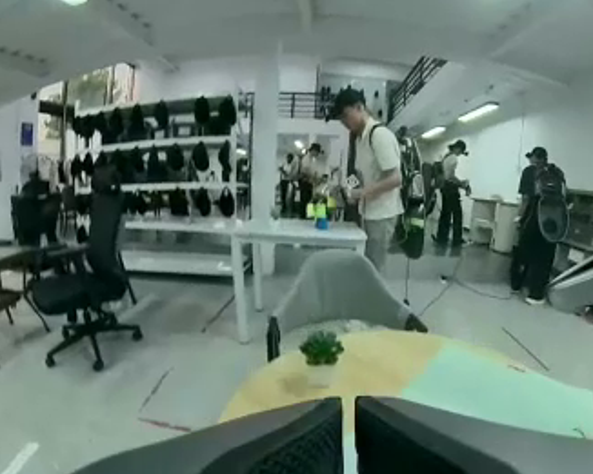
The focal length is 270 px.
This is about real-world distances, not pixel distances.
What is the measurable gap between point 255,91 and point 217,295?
2.14m

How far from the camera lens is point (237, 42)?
2774mm

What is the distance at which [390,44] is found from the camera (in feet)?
8.43

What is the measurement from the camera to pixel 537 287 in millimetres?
2172

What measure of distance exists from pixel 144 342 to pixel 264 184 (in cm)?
193.9

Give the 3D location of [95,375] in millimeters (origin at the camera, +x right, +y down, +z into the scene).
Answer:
(-1218, 773, 1357)

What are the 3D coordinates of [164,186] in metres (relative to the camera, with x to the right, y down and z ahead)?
(-1.281, -0.504, 2.606)

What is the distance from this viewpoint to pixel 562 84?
2.24 metres

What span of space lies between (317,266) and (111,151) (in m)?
2.76

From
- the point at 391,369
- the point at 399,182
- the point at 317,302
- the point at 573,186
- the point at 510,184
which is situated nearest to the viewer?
the point at 391,369

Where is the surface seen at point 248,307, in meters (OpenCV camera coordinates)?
(-0.420, 0.598, 2.299)

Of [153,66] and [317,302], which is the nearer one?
[317,302]

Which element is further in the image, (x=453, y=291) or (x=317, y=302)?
(x=453, y=291)

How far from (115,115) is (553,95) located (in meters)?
5.20

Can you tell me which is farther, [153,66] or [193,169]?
[153,66]

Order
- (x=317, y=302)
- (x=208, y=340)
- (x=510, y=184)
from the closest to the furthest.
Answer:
1. (x=317, y=302)
2. (x=208, y=340)
3. (x=510, y=184)

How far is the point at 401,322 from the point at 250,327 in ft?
4.46

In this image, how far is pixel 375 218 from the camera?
5.502ft

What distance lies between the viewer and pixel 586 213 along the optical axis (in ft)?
6.66

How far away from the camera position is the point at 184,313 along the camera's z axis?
7.147 feet

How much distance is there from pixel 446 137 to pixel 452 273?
3.67 metres

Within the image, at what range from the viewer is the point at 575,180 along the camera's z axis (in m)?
2.23

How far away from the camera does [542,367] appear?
1273mm
